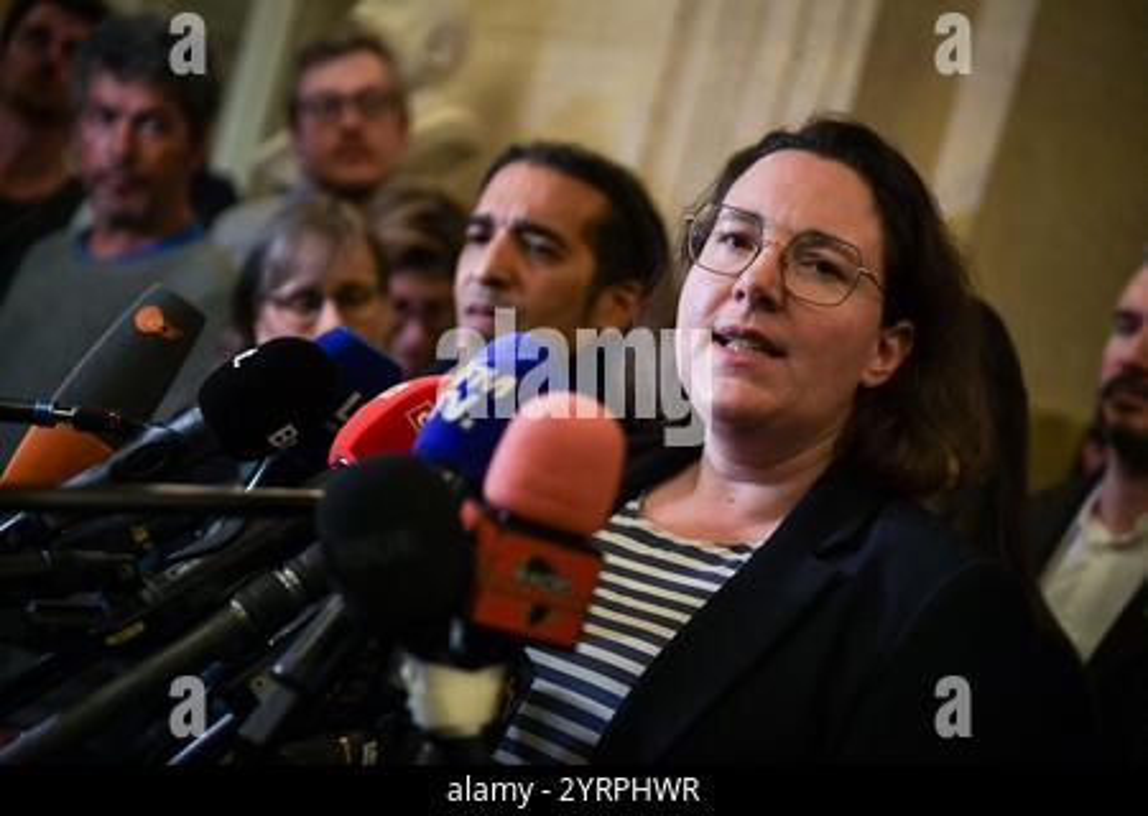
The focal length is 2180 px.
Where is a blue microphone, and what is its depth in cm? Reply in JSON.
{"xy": [353, 399], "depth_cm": 163.6}
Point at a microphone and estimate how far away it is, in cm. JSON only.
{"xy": [496, 572], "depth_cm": 127.7}
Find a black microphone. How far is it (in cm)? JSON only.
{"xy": [235, 414], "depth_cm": 153.0}
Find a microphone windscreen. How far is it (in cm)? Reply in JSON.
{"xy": [394, 541], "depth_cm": 126.9}
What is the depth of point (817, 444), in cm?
176.4
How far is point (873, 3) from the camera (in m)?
2.610
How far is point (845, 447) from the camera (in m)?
1.781
